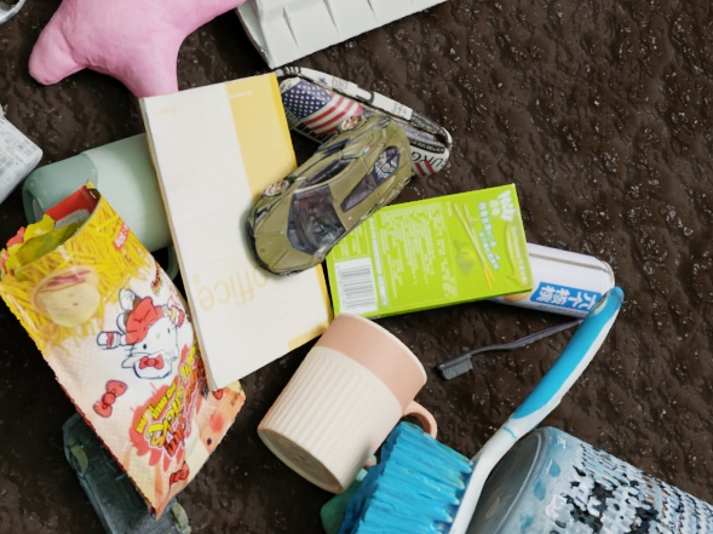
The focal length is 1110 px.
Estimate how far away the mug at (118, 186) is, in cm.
79.8
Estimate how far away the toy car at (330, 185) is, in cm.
83.3
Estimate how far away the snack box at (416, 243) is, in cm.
87.0
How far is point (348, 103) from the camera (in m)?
0.87
